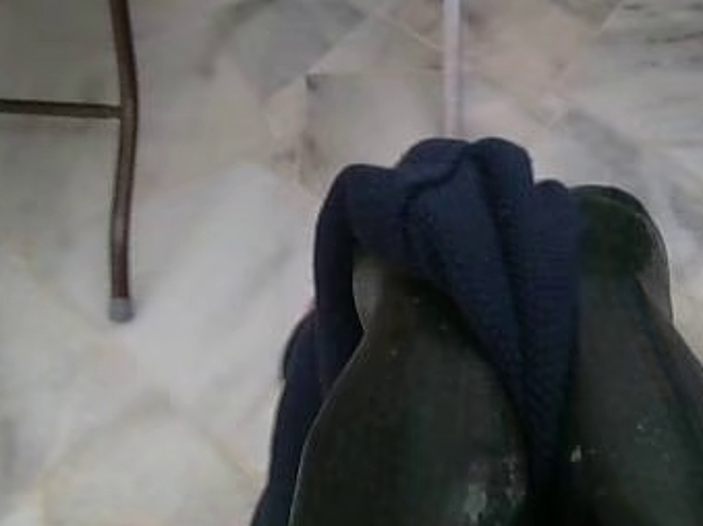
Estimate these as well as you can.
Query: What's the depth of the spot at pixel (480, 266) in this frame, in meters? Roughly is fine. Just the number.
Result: 0.07
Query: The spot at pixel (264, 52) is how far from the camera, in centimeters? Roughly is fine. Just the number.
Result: 119
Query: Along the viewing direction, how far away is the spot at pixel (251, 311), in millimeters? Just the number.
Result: 934
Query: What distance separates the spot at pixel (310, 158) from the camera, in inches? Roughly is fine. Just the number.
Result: 42
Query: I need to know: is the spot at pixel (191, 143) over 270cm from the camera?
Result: No.
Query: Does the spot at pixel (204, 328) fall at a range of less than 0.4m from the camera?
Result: No.
